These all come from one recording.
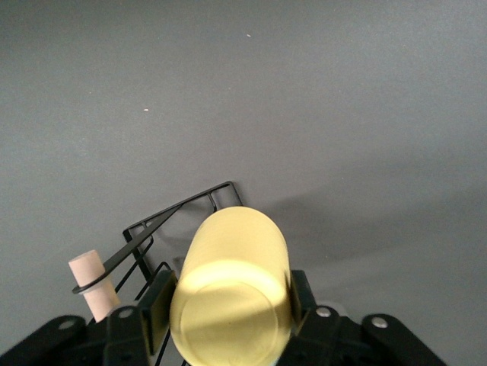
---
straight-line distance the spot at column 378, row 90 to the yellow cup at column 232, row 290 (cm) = 27
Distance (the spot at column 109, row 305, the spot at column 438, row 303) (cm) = 35
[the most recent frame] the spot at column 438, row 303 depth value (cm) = 33
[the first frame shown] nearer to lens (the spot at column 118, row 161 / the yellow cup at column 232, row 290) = yellow cup at column 232, row 290
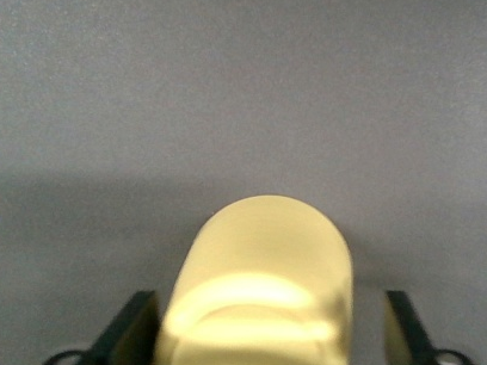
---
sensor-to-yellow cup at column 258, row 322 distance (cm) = 13
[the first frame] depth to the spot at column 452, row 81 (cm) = 30
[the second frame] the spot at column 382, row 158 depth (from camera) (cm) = 20
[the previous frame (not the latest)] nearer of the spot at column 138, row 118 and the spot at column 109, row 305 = spot at column 109, row 305
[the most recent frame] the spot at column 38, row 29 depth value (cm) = 21
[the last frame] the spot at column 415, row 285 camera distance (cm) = 21
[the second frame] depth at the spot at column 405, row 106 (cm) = 20
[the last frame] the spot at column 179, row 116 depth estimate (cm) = 21
